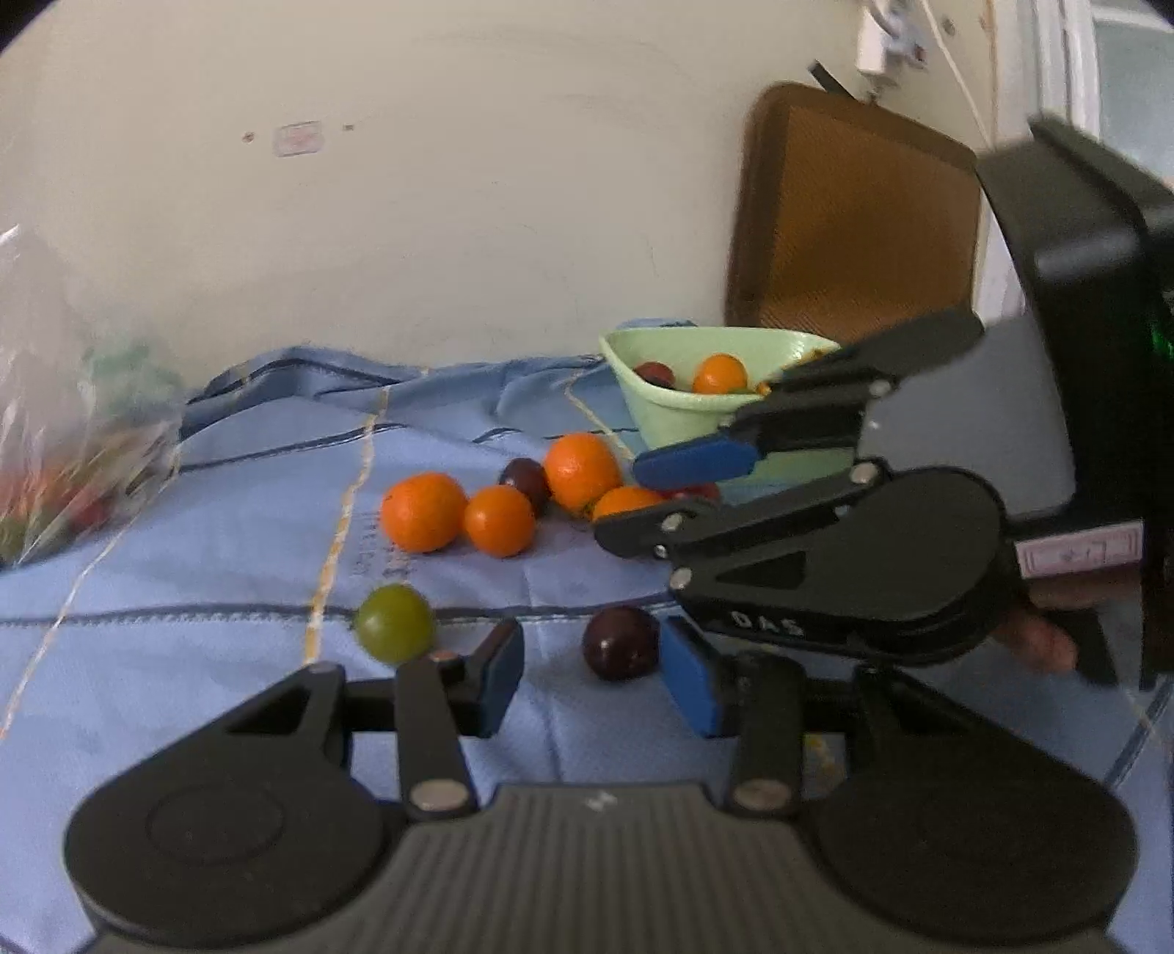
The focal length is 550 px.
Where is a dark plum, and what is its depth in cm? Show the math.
Location: (527, 481)
Edges: (508, 464), (549, 498)
Span in the image = sqrt((549 - 508)^2 + (498 - 464)^2) = 53 px
Physical span: about 2.5 cm
Distance = focal length * physical span / span in the image = 550 * 2.5 / 53 = 25.9 cm
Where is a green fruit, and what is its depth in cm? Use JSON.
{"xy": [392, 623], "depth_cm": 16.3}
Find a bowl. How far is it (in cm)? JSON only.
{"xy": [661, 411], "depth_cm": 25.5}
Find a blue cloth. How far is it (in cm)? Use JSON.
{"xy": [221, 515], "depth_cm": 24.5}
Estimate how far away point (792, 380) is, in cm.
18.6
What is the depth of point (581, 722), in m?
0.15
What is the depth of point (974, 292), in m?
0.55
